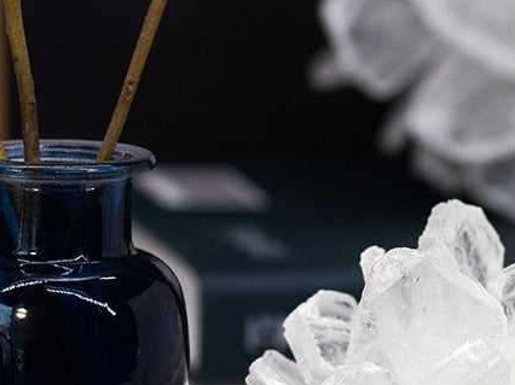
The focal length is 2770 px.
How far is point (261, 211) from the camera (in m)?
1.081
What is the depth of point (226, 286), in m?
0.968
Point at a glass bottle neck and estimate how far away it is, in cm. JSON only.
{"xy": [52, 220], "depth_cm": 63.2}
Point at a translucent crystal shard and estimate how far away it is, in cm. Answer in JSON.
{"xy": [421, 316], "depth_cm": 63.0}
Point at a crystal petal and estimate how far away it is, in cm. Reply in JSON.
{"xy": [493, 16], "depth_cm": 104.6}
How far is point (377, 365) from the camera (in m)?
0.633
